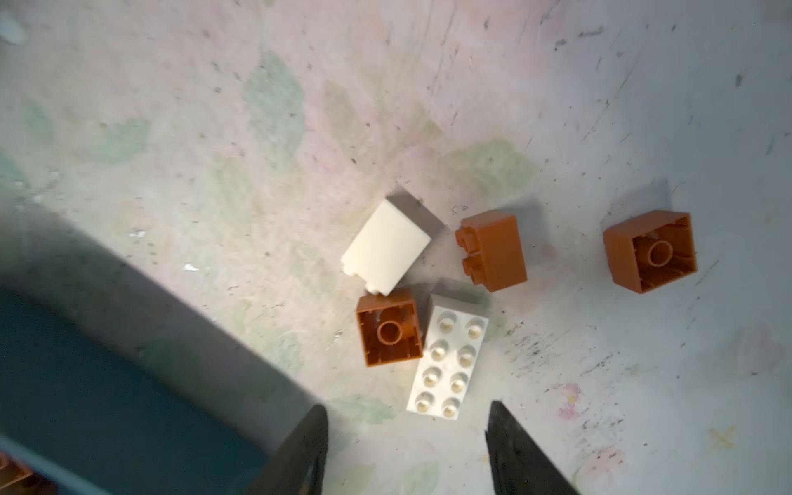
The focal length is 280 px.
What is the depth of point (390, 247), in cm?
14.6
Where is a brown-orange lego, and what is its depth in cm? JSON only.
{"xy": [650, 250], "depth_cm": 14.6}
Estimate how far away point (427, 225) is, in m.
0.161
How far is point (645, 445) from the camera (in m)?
0.203
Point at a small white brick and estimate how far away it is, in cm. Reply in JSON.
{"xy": [458, 320], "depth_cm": 15.4}
